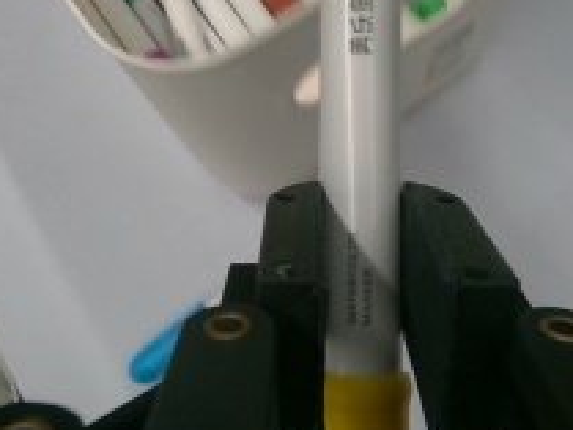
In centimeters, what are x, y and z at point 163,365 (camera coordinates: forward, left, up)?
(28.0, 5.7, -6.9)

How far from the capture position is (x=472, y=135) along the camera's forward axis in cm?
30.6

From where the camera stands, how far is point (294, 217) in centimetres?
9.2

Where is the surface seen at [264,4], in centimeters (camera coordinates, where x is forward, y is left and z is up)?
(32.3, 1.2, 11.6)

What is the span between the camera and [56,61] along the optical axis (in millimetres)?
355

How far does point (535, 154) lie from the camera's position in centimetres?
29.9

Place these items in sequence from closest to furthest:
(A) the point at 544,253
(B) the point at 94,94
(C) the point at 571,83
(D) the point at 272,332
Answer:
1. (D) the point at 272,332
2. (A) the point at 544,253
3. (C) the point at 571,83
4. (B) the point at 94,94

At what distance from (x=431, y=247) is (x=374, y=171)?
0.072ft

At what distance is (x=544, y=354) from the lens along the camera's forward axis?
64 mm

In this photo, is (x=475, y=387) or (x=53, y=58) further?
(x=53, y=58)

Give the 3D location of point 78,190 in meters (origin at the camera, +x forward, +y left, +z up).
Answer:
(0.328, 0.113, 0.014)

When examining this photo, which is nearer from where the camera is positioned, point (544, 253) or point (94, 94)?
point (544, 253)

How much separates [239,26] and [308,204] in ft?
0.80

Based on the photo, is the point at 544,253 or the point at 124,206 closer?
the point at 544,253

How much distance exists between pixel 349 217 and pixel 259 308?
3.1cm

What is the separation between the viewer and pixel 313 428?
0.08 m

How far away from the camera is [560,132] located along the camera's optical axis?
300mm

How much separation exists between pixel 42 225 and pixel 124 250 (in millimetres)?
50

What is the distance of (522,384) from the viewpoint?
6.6 centimetres

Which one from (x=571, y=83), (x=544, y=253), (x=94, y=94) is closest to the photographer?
(x=544, y=253)

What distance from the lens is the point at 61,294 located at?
31.1cm

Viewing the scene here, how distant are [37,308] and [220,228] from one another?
10.3cm

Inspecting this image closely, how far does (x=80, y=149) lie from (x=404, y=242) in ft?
0.89
